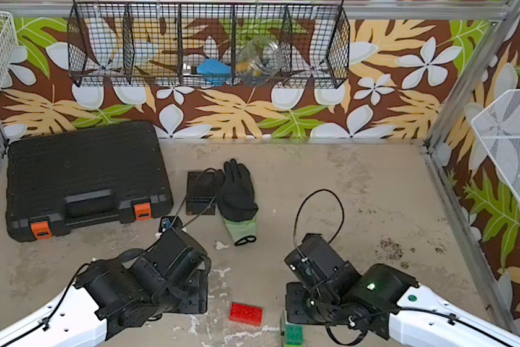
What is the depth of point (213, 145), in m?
1.230
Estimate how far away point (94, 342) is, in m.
0.512
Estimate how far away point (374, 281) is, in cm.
57.6
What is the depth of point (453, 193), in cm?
118.8
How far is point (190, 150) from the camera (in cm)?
121.6
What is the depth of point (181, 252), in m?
0.566
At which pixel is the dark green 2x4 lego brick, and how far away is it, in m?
(295, 334), 0.845 m
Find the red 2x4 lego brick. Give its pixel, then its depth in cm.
(238, 313), 90.8 cm
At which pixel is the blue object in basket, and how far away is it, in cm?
(217, 73), 95.1 cm
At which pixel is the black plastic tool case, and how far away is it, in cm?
(93, 175), 108.5 cm
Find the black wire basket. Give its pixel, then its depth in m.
(128, 37), 0.985 m
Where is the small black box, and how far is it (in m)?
(202, 193), 1.061 m
